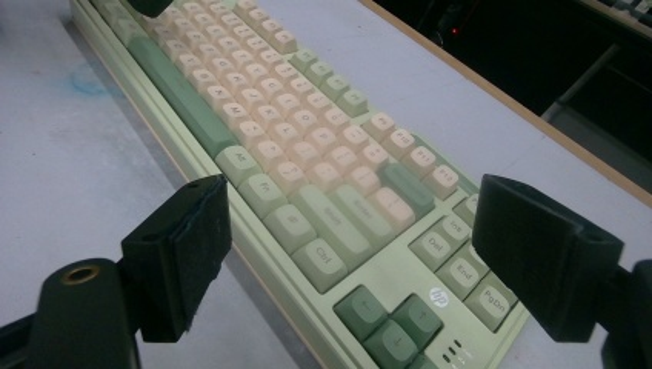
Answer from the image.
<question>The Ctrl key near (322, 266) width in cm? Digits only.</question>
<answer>1.6</answer>
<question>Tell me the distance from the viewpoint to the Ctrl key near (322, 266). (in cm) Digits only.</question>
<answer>15.1</answer>
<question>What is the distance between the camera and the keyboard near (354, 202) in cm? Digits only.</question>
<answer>18.2</answer>
